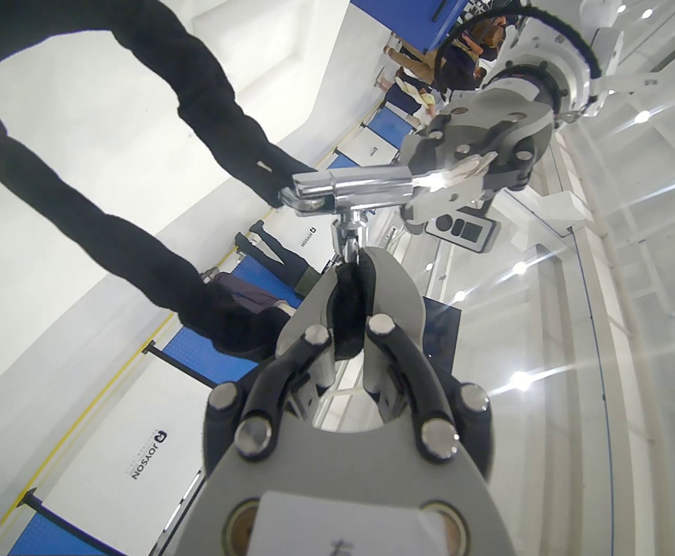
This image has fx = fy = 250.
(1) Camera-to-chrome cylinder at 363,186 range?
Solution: 0.11 m.
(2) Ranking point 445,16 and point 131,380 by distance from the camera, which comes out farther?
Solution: Point 131,380.
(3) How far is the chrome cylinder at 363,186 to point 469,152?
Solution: 0.08 m.
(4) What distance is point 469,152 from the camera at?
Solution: 0.15 m.
